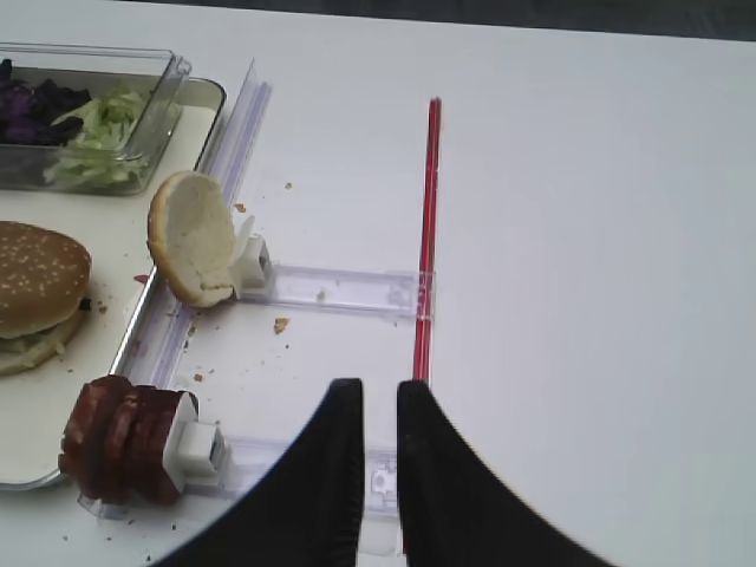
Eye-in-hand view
For the fingers to line up with the pale bottom bun at (x=14, y=363), the hand should shift 22.1 centimeters left.
Measured against the claw, the red rod at (x=431, y=183) lies right.
The estimated depth of the pale bottom bun at (x=14, y=363) from the camera is 35.4 centimeters.
In the pointing direction, the distance still to close between the jaws and the red rod at (x=431, y=183) is 37.4 centimeters.
